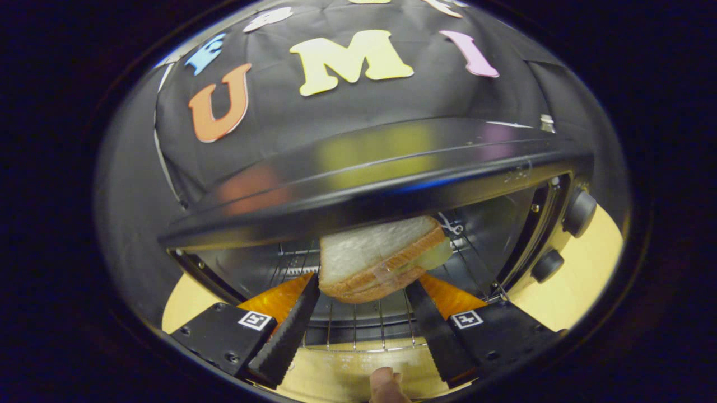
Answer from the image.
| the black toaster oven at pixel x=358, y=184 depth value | 2 inches |
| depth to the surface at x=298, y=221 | 2 inches |
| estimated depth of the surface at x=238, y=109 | 16 inches |
